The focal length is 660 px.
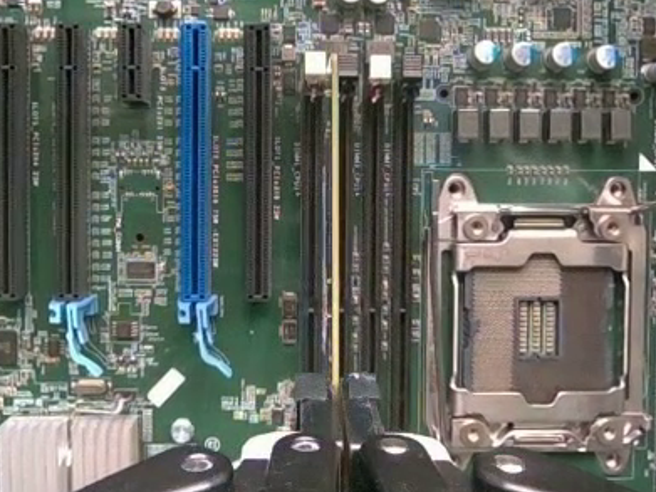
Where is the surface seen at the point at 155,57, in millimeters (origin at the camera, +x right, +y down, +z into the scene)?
(-58, -64, 217)

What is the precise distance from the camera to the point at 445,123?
226 mm

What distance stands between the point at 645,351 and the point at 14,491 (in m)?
0.22

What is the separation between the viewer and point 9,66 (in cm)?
20.4

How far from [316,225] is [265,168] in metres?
0.03

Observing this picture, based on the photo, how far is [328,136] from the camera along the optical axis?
8.69 inches

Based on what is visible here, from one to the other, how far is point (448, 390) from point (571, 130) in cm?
9.8

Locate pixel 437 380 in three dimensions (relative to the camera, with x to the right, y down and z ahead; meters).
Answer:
(0.037, 0.045, 0.231)

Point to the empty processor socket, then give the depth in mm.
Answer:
(537,326), 232 mm

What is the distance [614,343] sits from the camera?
236mm

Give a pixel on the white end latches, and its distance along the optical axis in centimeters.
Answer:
[380,68], 20.3 centimeters

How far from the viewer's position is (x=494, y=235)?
22.7cm

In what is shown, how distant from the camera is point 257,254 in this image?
0.22m

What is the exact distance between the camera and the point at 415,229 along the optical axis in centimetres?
22.8

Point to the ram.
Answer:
[338, 217]

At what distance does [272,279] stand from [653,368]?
137mm

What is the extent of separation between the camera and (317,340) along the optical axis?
22.7 centimetres
